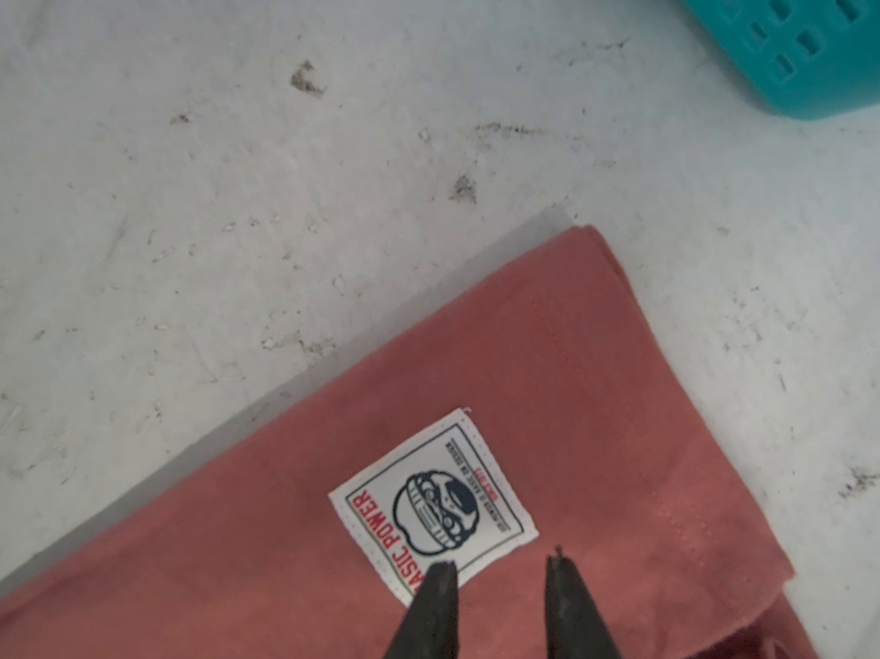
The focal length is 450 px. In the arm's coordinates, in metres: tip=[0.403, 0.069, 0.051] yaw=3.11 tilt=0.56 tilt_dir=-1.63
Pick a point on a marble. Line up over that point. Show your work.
Marble: at (207, 147)
Spot straight below the gripper: (497, 531)
Gap right in the image ≈ -0.087 m
Gap up in the image ≈ 0.103 m
Image right, in the arm's axes = (cos(yaw), sin(yaw)) = (cos(3.11), sin(3.11)) = (-1.000, 0.032)
Image up, in the arm's axes = (-sin(yaw), cos(yaw)) = (-0.032, -1.000)
Move = gap right × image right + gap up × image up = -0.087 × (-1.000, 0.032) + 0.103 × (-0.032, -1.000) = (0.084, -0.106) m
Target = tip + move = (0.403, 0.069) + (0.084, -0.106) = (0.487, -0.037) m
Length of the move = √(0.084² + (-0.106)²) = 0.135 m
Lined up before moving (within 0.02 m)? 0.135 ≥ 0.02, so no
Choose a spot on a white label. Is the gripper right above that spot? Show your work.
White label: at (432, 507)
Spot straight below the gripper: (497, 531)
Gap right in the image ≈ -0.019 m
Gap up in the image ≈ 0.006 m
Image right, in the arm's axes = (cos(yaw), sin(yaw)) = (cos(3.11), sin(3.11)) = (-1.000, 0.032)
Image up, in the arm's axes = (-sin(yaw), cos(yaw)) = (-0.032, -1.000)
Move = gap right × image right + gap up × image up = -0.019 × (-1.000, 0.032) + 0.006 × (-0.032, -1.000) = (0.019, -0.007) m
Target = tip + move = (0.403, 0.069) + (0.019, -0.007) = (0.422, 0.062) m
Length of the move = √(0.019² + (-0.007)²) = 0.02025 m
Lined up (within 0.02 m)? 0.02025 ≥ 0.02, so no
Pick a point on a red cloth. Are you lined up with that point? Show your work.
Red cloth: at (216, 621)
Spot straight below the gripper: (497, 531)
Gap right in the image ≈ -0.077 m
Gap up in the image ≈ -0.022 m
Image right, in the arm's axes = (cos(yaw), sin(yaw)) = (cos(3.11), sin(3.11)) = (-1.000, 0.032)
Image up, in the arm's axes = (-sin(yaw), cos(yaw)) = (-0.032, -1.000)
Move = gap right × image right + gap up × image up = -0.077 × (-1.000, 0.032) + (-0.022) × (-0.032, -1.000) = (0.078, 0.020) m
Target = tip + move = (0.403, 0.069) + (0.078, 0.020) = (0.481, 0.089) m
Length of the move = √(0.078² + 0.020²) = 0.081 m
Lined up (within 0.02 m)? 0.081 ≥ 0.02, so no
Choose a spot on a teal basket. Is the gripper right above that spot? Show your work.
Teal basket: at (850, 21)
Spot straight below the gripper: (497, 531)
Gap right in the image ≈ 0.075 m
Gap up in the image ≈ 0.115 m
Image right, in the arm's axes = (cos(yaw), sin(yaw)) = (cos(3.11), sin(3.11)) = (-1.000, 0.032)
Image up, in the arm's axes = (-sin(yaw), cos(yaw)) = (-0.032, -1.000)
Move = gap right × image right + gap up × image up = 0.075 × (-1.000, 0.032) + 0.115 × (-0.032, -1.000) = (-0.079, -0.113) m
Target = tip + move = (0.403, 0.069) + (-0.079, -0.113) = (0.324, -0.044) m
Length of the move = √((-0.079)² + (-0.113)²) = 0.138 m
Lined up (within 0.02 m)? 0.138 ≥ 0.02, so no
